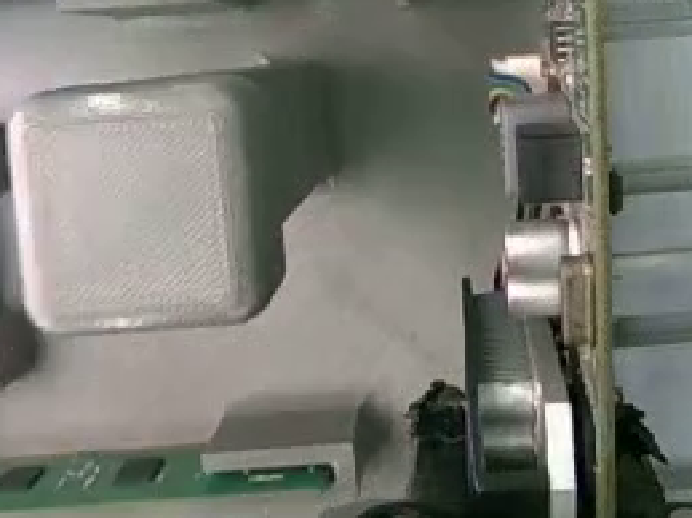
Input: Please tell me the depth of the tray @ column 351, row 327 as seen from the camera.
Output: 10.6 inches
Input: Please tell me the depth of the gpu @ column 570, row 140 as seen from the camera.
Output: 4.7 inches
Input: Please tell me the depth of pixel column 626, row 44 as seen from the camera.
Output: 10.0 inches
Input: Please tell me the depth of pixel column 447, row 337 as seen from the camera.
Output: 10.5 inches
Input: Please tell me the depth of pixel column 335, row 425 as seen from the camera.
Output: 10.3 inches
